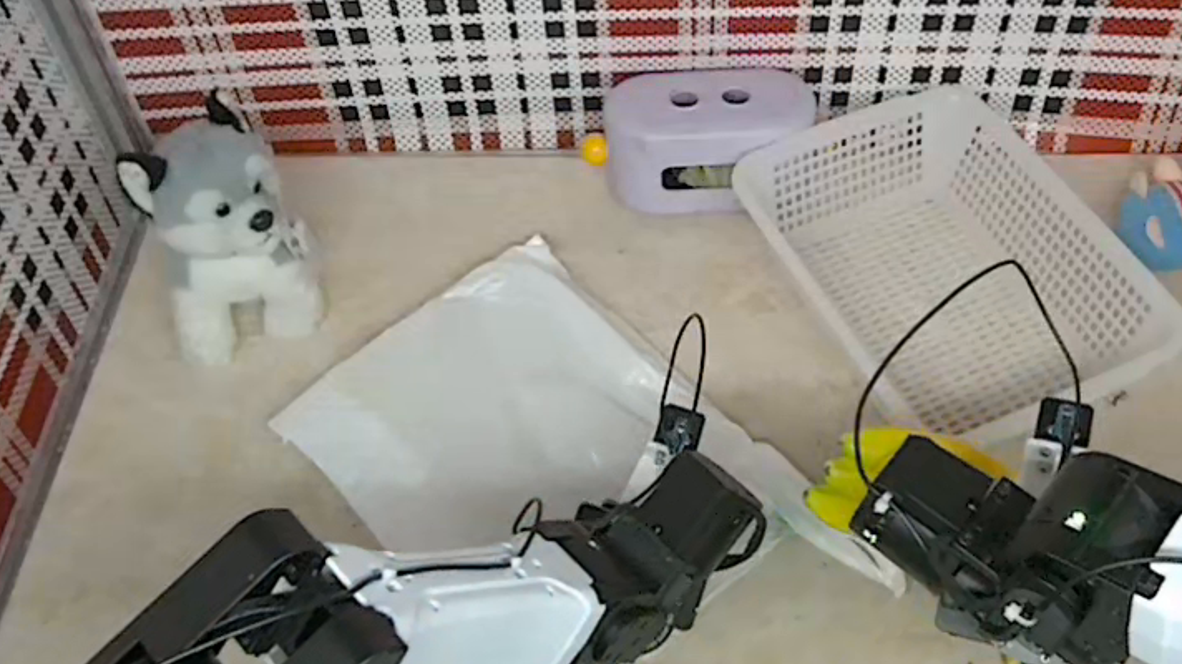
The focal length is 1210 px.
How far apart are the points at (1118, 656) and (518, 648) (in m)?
0.285
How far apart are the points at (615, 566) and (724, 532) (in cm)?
7.9
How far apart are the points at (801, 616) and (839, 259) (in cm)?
35.8
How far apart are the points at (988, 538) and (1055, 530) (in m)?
0.058
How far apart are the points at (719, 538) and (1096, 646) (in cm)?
25.6
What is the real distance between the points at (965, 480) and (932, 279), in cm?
53.1
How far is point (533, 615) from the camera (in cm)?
60.2
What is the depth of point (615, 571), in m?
0.696
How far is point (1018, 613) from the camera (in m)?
0.540
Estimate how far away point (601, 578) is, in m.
0.670
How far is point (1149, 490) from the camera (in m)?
0.551
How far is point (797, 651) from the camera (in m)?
0.911
